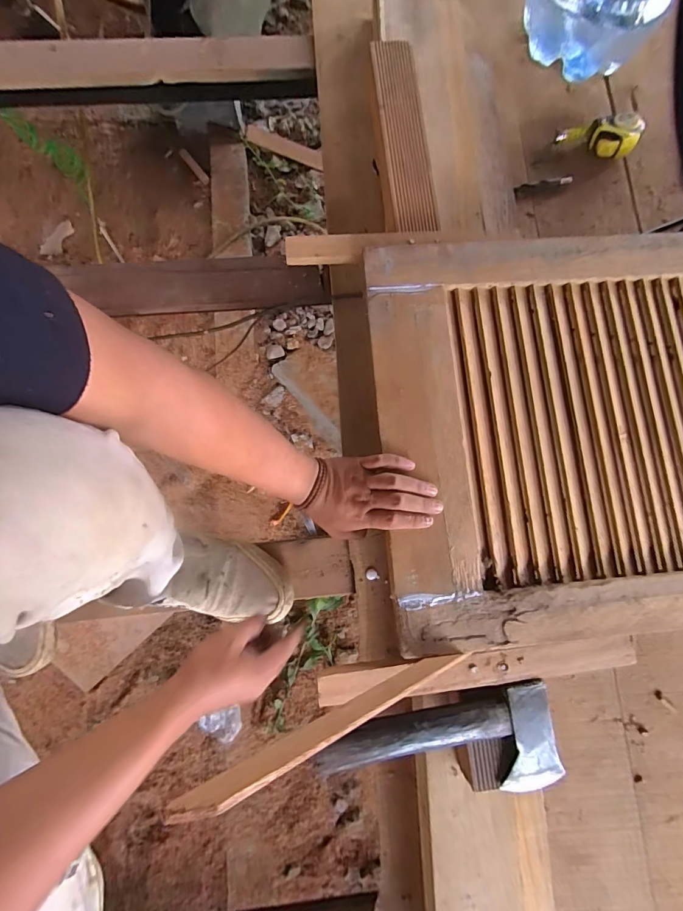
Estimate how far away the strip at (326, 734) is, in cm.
33.1
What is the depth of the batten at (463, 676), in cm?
43.5
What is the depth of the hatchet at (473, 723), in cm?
42.8
